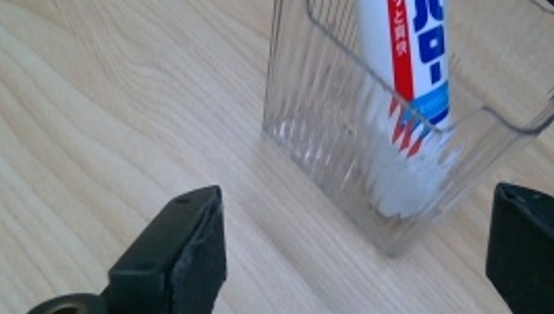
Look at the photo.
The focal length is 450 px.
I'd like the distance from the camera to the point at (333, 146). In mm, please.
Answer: Roughly 200 mm.
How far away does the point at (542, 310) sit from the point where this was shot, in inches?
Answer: Roughly 3.0 in.
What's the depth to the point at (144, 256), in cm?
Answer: Roughly 7.1 cm.
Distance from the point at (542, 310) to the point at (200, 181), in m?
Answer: Roughly 0.168 m.
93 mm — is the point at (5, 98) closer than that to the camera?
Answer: Nope.
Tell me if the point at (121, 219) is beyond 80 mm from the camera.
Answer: Yep.
